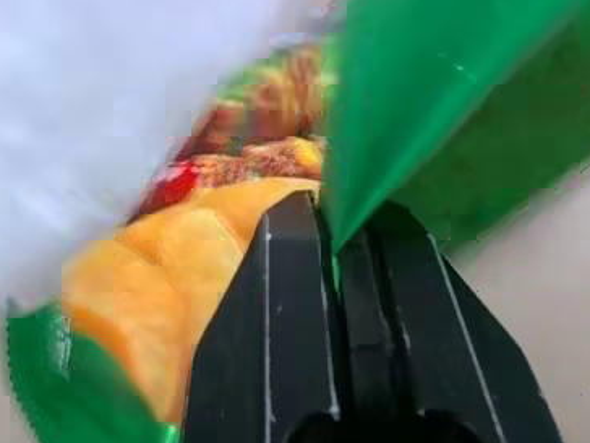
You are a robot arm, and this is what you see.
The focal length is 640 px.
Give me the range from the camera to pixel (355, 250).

approx. 7.2 cm

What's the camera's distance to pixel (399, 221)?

approx. 7.6 cm

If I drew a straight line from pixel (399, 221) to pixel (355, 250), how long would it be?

approx. 0.7 cm

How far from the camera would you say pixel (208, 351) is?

approx. 6.4 cm

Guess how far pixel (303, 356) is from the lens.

approx. 6.1 cm

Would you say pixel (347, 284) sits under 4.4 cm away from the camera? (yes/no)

no

